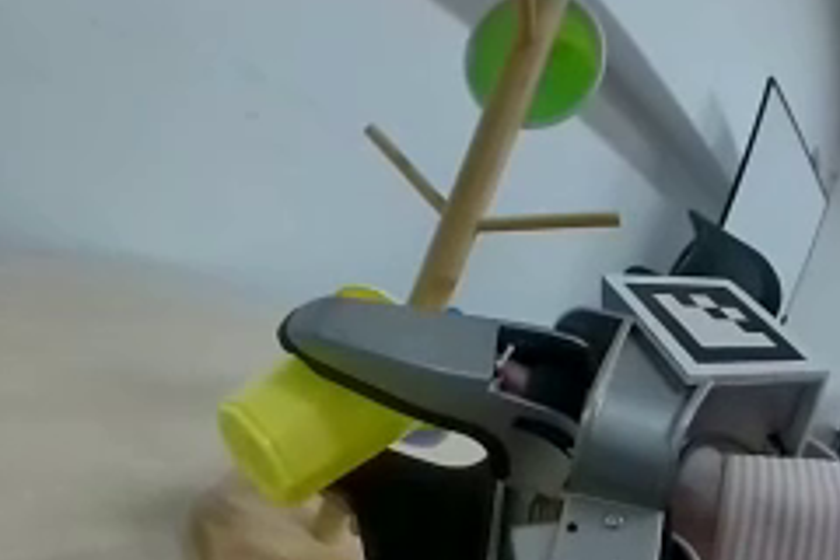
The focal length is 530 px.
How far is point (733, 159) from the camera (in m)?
1.549
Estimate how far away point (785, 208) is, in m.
1.555
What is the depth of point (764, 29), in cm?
141.4
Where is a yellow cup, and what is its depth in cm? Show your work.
Pixel: (292, 428)
Opposite edges: (273, 371), (343, 471)
Size in pixels = √((343 - 273)² + (471 - 371)²) = 122 px
Real size ≈ 4.4 cm
Depth = focal length · real size / size in pixels = 530 · 4.4 / 122 = 19.1 cm
